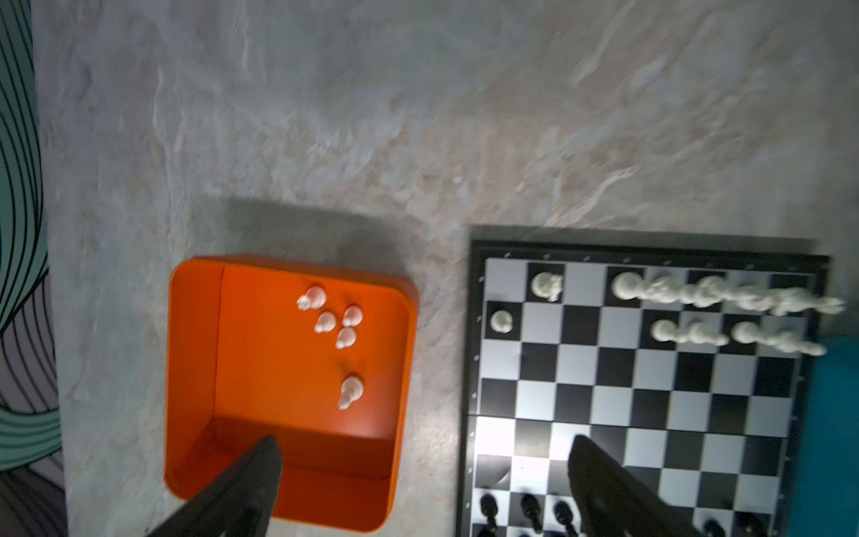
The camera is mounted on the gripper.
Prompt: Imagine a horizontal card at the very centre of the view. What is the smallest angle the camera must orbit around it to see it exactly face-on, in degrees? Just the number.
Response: 5

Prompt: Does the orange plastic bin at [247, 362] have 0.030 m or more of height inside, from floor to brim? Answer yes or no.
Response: yes

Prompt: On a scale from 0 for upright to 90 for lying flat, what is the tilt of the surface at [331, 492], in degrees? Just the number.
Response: 6

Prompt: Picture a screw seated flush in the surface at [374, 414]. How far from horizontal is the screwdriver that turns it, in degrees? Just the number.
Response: 90

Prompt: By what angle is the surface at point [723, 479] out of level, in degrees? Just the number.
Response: 0

